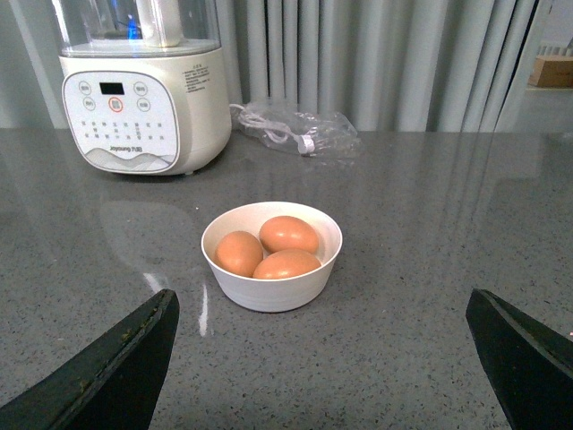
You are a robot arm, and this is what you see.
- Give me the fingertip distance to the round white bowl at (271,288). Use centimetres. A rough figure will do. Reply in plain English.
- Roughly 16 cm.
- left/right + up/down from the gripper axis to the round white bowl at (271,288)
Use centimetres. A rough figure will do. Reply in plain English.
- You'd move 2 cm left and 10 cm down.
